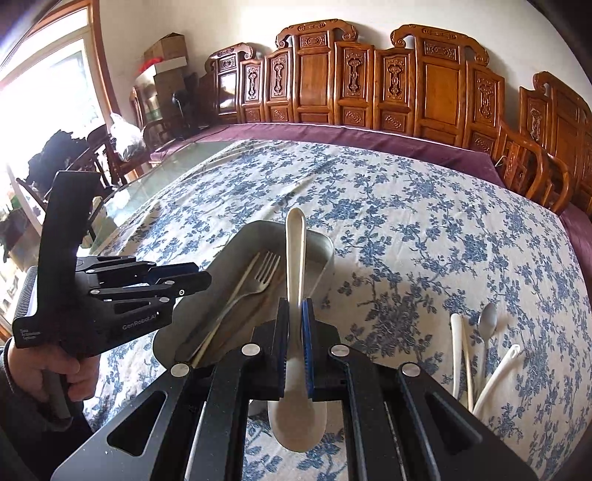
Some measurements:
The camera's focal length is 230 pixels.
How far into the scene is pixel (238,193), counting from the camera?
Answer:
around 45 centimetres
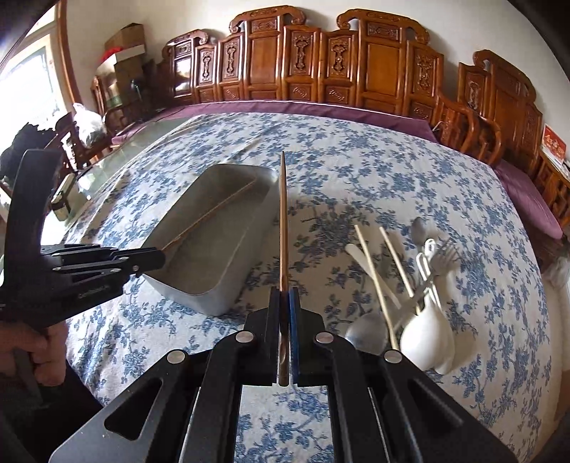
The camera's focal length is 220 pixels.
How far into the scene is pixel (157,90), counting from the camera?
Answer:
around 132 centimetres
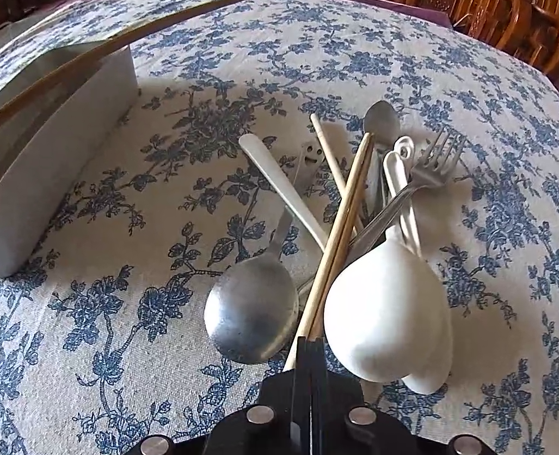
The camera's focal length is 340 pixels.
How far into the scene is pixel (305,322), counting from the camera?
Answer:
around 15 centimetres
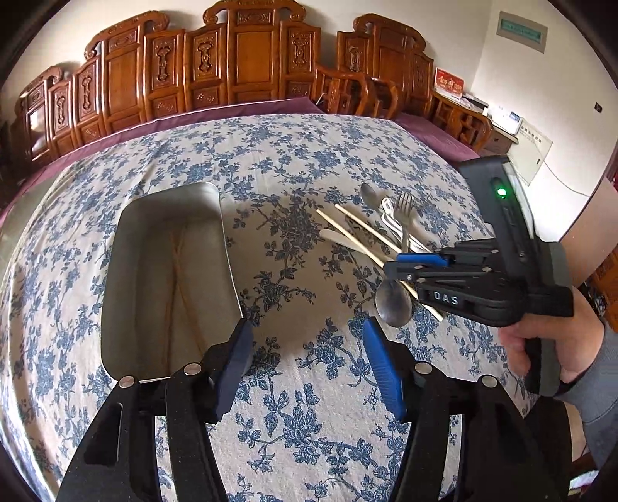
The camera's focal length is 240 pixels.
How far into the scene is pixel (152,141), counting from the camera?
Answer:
around 43 centimetres
